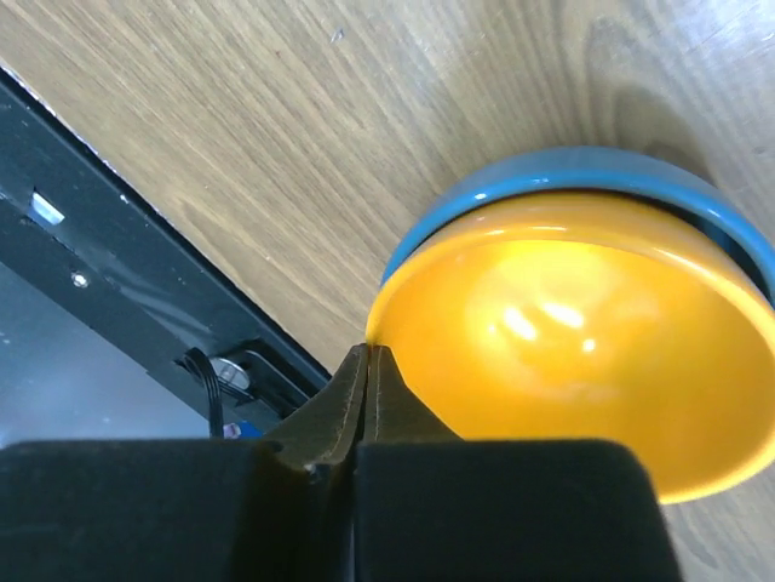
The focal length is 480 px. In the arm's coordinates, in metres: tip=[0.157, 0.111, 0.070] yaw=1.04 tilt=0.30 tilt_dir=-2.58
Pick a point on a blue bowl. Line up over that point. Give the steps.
Blue bowl: pixel (642, 176)
Going straight down, the gripper lands at: (414, 245)
Gap right in the image ≈ 0.062 m
Gap up in the image ≈ 0.061 m
Image right, in the arm's axes = (cos(yaw), sin(yaw)) = (cos(1.04), sin(1.04)) = (0.506, 0.862)
Image up, in the arm's axes = (-sin(yaw), cos(yaw)) = (-0.862, 0.506)
Move = gap right · image right + gap up · image up = 0.062 · (0.506, 0.862) + 0.061 · (-0.862, 0.506) = (-0.021, 0.084) m
New position = tip + move = (0.157, 0.111) + (-0.021, 0.084) = (0.136, 0.195) m
Distance to move = √((-0.021)² + 0.084²) = 0.087 m
Already lined up (within 0.02 m)? 0.087 ≥ 0.02, so no
